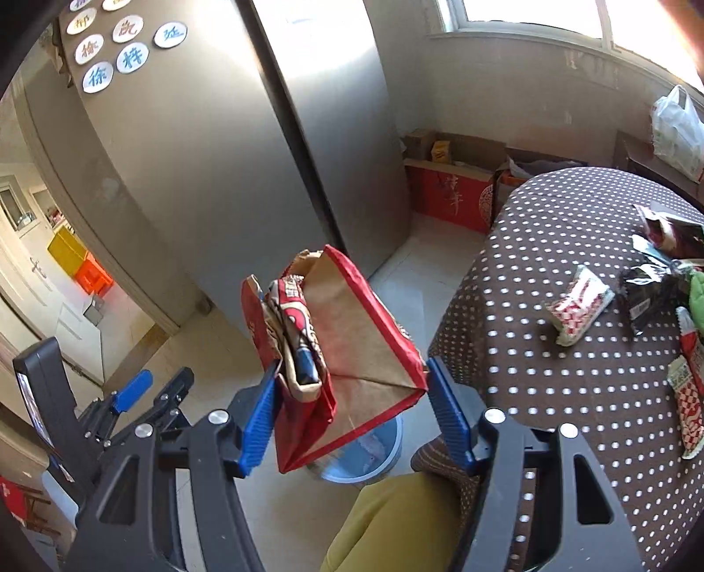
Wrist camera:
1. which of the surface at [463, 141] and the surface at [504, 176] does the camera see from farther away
surface at [463, 141]
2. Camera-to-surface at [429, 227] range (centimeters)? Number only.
128.5
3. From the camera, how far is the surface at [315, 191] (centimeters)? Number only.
76.5
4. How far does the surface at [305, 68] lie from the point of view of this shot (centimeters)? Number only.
52.2
